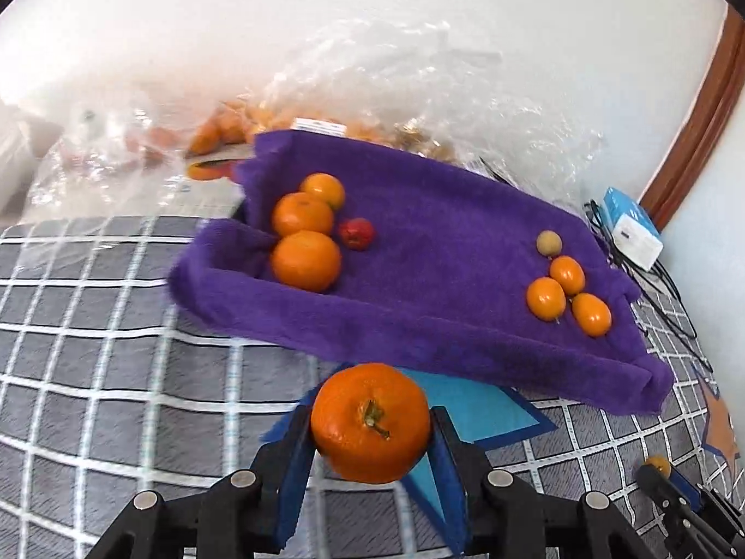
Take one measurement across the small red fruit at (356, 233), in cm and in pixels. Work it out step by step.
True size ≈ 2.3 cm
Endpoints: (351, 218), (362, 250)
Apparent size = √((362 - 351)² + (250 - 218)²) = 34 px
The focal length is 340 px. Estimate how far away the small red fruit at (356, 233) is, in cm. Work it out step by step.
Distance from the camera = focal length · true size / apparent size = 340 · 2.3 / 34 = 23.0 cm
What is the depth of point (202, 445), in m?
0.14
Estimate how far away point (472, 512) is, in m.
0.07
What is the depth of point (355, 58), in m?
0.28
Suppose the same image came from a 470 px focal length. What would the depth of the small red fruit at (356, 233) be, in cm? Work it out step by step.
Distance from the camera = focal length · true size / apparent size = 470 · 2.3 / 34 = 31.8 cm
